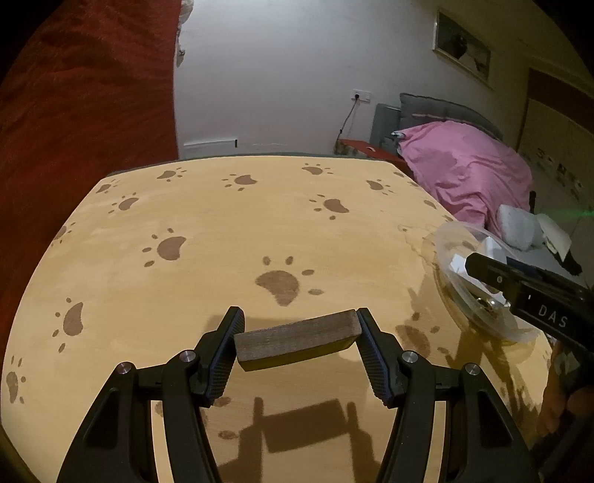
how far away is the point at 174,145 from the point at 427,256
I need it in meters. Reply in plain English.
The real-world distance between the point at 427,256 and the point at 174,145 is approximately 1.575 meters.
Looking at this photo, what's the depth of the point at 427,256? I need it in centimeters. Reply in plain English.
The camera sees the point at 427,256 at a depth of 28.7 centimeters.
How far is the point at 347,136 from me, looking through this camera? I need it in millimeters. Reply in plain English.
From the viewpoint of this photo, the point at 347,136 is 1653 millimeters away.
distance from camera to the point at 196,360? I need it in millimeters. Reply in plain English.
The point at 196,360 is at a depth of 73 millimeters.
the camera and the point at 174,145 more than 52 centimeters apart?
yes
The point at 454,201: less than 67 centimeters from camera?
no
